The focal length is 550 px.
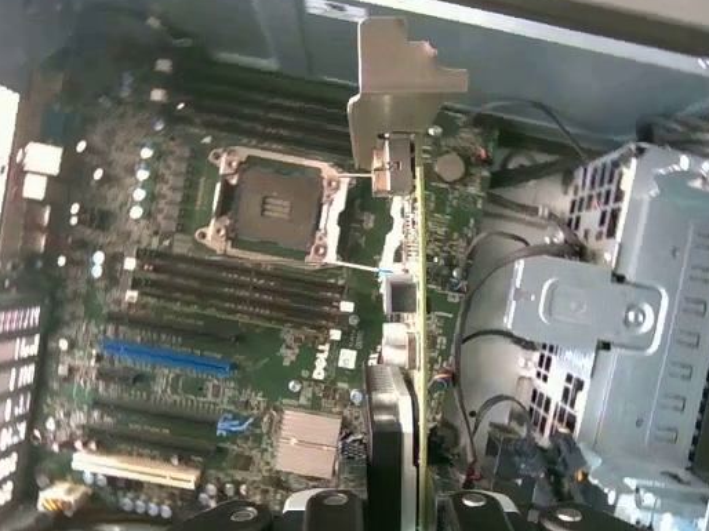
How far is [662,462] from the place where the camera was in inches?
11.92

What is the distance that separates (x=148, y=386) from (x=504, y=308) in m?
0.263

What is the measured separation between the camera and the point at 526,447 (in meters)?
0.301

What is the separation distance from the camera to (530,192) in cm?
40.2

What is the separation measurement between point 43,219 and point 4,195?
29 mm

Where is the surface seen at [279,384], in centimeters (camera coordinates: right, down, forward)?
(-5.3, 8.4, 38.3)

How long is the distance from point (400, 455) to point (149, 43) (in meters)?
0.343

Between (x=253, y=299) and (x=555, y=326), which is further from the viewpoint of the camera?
(x=253, y=299)

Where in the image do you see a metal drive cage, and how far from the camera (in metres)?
[648,333], 0.305 metres

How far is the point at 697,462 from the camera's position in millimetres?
301

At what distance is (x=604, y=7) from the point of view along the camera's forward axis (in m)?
0.237

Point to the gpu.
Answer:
[406, 304]

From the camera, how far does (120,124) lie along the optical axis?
0.384m

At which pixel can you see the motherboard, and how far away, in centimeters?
[206, 317], 38.1 centimeters

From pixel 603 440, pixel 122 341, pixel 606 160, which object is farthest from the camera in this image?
pixel 122 341

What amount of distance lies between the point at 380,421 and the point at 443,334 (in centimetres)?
25.5

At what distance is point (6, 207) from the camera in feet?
1.143

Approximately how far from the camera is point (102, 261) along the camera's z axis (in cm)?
37.6

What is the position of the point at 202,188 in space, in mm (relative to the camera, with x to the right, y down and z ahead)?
(-106, -53, 384)

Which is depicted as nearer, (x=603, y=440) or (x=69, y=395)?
(x=603, y=440)
